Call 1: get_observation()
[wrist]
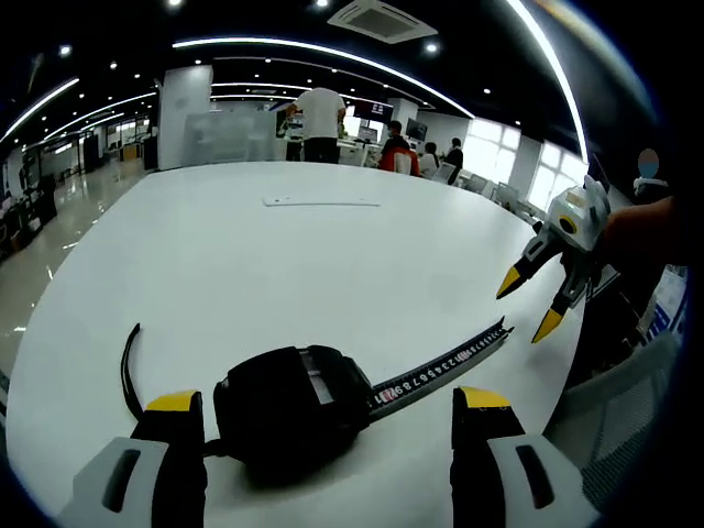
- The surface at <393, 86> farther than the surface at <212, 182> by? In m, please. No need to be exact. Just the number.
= 3.88
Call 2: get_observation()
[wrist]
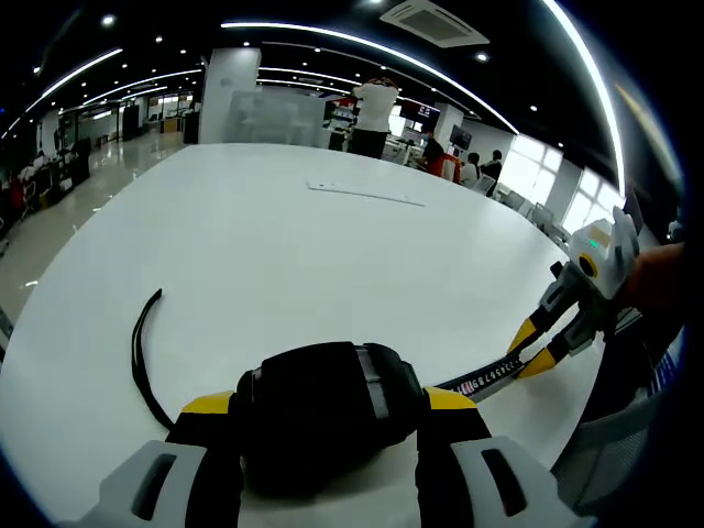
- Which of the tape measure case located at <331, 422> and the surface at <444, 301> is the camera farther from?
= surface at <444, 301>
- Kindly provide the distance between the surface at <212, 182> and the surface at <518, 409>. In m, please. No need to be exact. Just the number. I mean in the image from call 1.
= 0.81
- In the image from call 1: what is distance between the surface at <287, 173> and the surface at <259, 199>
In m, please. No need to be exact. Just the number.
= 0.29
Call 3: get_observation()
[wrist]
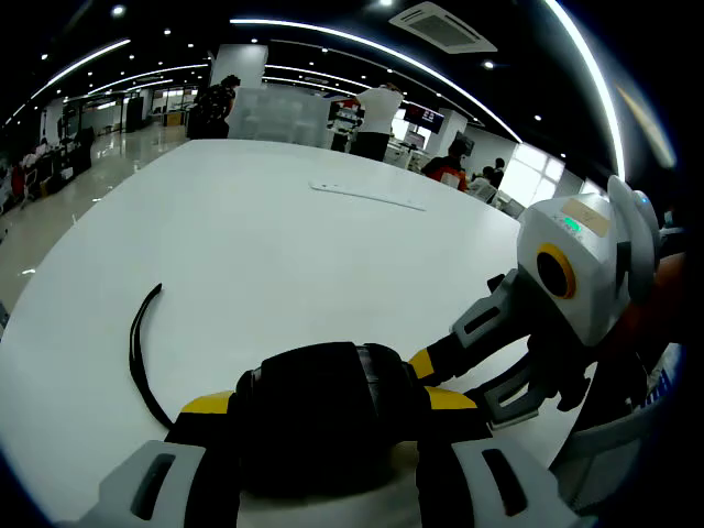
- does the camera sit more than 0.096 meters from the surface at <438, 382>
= yep
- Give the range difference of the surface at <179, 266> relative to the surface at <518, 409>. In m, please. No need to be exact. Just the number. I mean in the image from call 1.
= 0.10
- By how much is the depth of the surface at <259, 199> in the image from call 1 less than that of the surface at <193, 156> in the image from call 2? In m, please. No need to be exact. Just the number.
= 0.08
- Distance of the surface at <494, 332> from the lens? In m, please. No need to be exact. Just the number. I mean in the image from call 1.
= 0.24
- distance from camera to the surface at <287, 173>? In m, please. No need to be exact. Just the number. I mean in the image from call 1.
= 0.70
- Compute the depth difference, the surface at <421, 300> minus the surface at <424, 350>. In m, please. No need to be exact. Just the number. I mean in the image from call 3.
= 0.10
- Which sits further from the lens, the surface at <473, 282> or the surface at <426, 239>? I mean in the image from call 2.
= surface at <426, 239>
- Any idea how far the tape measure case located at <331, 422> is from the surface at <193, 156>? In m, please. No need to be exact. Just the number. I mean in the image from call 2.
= 0.79
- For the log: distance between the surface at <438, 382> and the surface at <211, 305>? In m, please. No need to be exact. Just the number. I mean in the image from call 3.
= 0.19
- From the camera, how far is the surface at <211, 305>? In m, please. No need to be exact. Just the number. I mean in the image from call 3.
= 0.18
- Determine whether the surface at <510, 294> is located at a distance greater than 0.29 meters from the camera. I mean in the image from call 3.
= nope
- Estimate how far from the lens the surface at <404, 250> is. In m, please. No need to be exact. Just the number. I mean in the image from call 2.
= 0.32
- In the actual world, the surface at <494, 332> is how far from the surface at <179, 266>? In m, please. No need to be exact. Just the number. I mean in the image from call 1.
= 0.41
